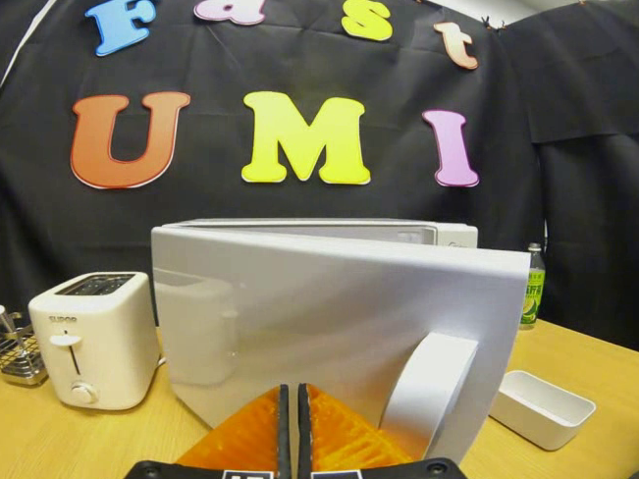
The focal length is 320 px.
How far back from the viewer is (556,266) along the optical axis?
0.89 metres

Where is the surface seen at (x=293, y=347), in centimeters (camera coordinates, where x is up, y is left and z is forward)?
(-6.8, 1.4, 16.3)

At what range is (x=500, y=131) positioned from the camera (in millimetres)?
917

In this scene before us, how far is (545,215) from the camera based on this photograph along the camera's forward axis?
3.082ft

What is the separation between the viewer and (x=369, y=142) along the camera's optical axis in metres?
0.81

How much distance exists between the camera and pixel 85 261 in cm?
57.4

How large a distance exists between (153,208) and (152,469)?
690 millimetres

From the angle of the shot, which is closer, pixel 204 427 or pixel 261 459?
pixel 261 459

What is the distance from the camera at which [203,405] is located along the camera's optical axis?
0.816ft

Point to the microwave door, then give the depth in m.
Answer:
[343, 318], 0.144 m

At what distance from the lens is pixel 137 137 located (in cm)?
62.0

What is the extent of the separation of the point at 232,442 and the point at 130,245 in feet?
2.19

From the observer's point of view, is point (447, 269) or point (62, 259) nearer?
point (447, 269)

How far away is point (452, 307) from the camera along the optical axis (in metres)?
0.12

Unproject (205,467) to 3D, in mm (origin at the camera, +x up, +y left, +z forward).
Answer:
(-79, 34, 67)

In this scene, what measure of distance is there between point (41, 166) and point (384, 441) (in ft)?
2.79

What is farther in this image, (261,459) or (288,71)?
(288,71)

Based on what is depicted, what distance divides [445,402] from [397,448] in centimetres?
2.5
